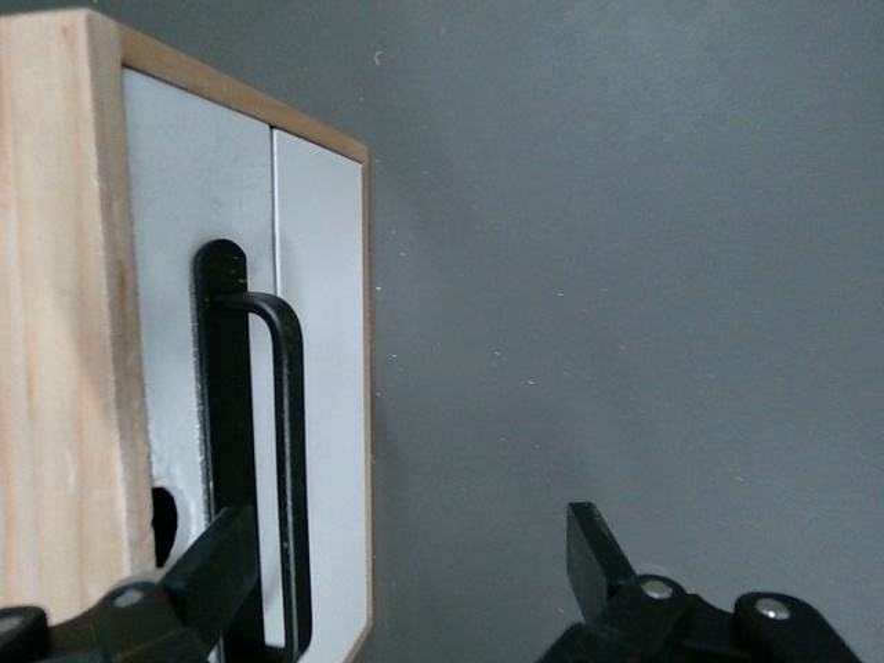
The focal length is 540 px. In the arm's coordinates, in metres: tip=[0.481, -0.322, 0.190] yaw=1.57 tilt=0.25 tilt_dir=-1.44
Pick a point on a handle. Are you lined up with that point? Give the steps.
Handle: at (223, 293)
Spot straight below the gripper: (505, 395)
Gap right in the image ≈ -0.088 m
Gap up in the image ≈ 0.075 m
Image right, in the arm's axes = (cos(yaw), sin(yaw)) = (cos(1.57), sin(1.57)) = (0.001, 1.000)
Image up, in the arm's axes = (-sin(yaw), cos(yaw)) = (-1.000, 0.001)
Move = gap right × image right + gap up × image up = -0.088 × (0.001, 1.000) + 0.075 × (-1.000, 0.001) = (-0.075, -0.088) m
New position = tip + move = (0.481, -0.322) + (-0.075, -0.088) = (0.406, -0.410) m
Length of the move = √((-0.075)² + (-0.088)²) = 0.116 m
Lined up (within 0.02 m)? 0.116 ≥ 0.02, so no
